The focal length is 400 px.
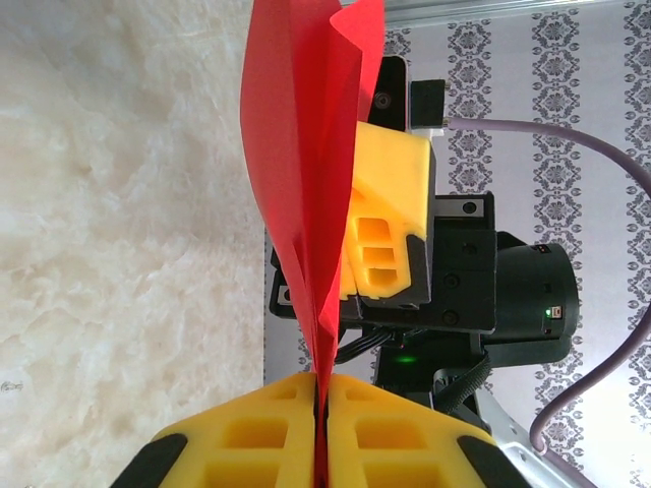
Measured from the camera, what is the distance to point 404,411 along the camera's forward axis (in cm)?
7.2

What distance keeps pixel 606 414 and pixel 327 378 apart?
670 millimetres

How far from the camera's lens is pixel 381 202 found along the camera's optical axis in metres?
0.113

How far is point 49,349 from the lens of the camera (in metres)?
0.268

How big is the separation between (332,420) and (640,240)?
2.343ft

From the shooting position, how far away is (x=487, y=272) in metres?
0.159

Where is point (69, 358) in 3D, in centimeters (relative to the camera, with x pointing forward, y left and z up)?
(28.4, 17.9, -8.0)

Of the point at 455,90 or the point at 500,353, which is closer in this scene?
the point at 500,353

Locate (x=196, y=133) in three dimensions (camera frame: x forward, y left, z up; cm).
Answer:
(45.5, 13.9, 13.0)

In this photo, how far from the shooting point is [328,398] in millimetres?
77

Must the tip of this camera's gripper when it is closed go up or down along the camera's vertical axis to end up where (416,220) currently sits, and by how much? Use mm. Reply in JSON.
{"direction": "up", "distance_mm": 42}

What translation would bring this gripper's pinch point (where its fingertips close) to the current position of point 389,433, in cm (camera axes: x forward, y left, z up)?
(-2.2, -1.2, 0.1)

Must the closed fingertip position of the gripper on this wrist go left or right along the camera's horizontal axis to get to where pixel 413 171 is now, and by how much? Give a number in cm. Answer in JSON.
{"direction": "right", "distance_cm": 2.7}

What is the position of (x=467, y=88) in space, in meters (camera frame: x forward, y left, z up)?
(0.680, -0.254, 0.271)

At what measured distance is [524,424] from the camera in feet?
2.014

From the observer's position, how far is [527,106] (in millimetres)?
655

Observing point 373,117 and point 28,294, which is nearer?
point 373,117

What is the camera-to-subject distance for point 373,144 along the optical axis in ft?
0.372

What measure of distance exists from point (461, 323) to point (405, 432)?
94 mm

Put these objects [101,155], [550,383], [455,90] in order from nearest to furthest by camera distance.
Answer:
[101,155]
[550,383]
[455,90]

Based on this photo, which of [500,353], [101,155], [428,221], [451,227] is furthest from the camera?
[101,155]

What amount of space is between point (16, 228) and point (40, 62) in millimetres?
111

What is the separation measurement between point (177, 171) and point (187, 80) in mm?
104

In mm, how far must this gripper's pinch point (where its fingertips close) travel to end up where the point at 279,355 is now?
675

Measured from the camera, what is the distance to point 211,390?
0.489m

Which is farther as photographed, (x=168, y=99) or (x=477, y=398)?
(x=168, y=99)

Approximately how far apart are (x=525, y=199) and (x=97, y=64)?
0.609 metres
